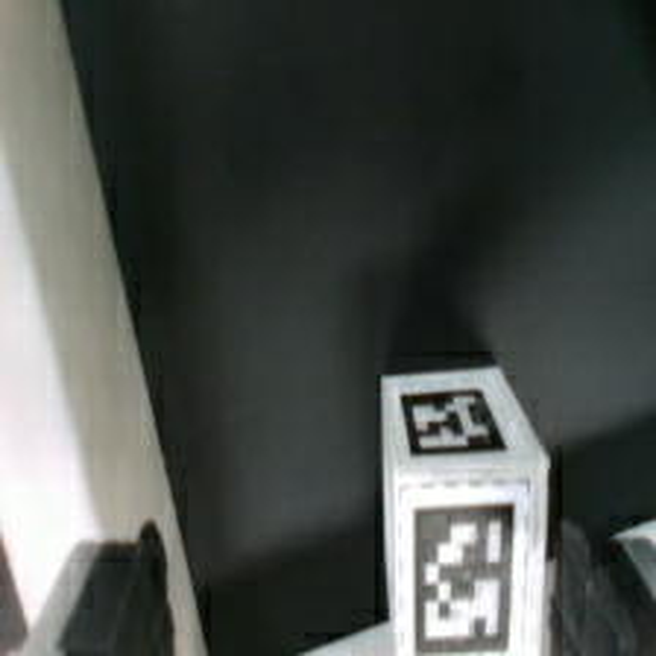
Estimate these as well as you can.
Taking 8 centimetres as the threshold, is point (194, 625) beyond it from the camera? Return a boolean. True
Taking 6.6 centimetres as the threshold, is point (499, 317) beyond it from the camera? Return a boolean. True
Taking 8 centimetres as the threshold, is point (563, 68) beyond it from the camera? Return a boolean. True
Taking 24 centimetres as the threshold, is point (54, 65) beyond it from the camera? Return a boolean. False
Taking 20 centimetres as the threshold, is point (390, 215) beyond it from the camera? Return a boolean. False
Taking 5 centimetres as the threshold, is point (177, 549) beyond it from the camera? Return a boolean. True
